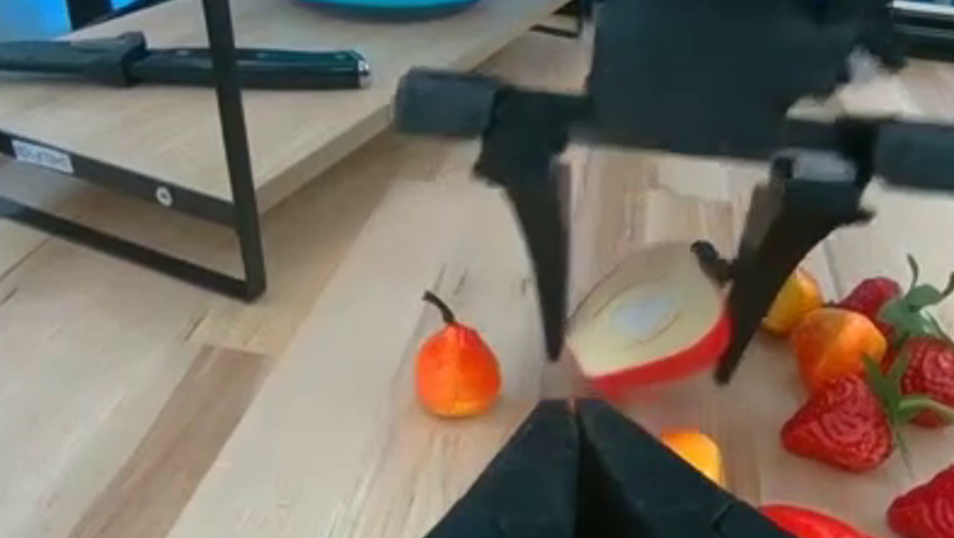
If I'm looking through this camera, how far away is the halved apple at (647, 328)?
=> 10 in.
Can I get the width of the halved apple at (647, 328)?
=> 2 in.
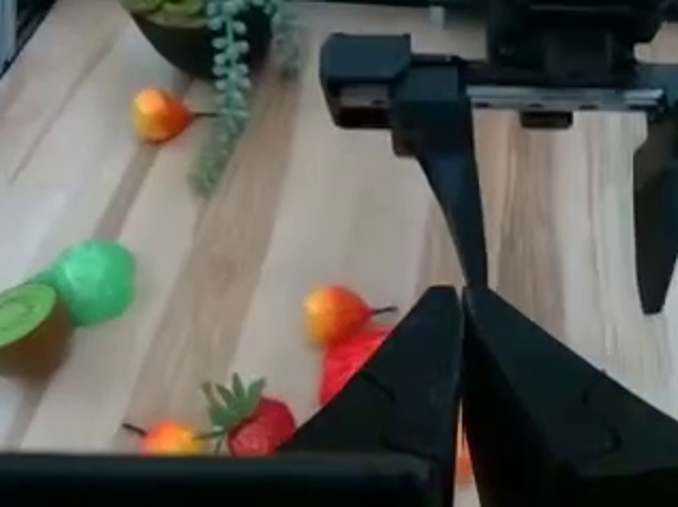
If I'm looking through this camera, how far away is the small peach-coloured fruit at (163, 116)?
=> 17 in.
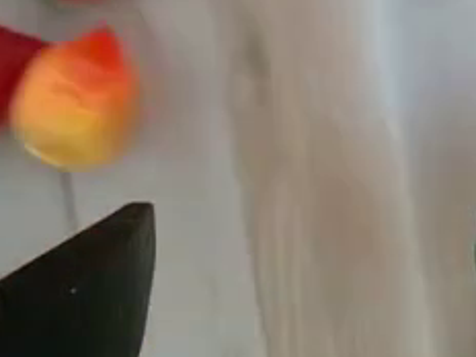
If I'm looking through this camera, how far away is the small orange-yellow fruit at (74, 105)?
=> 6 in.
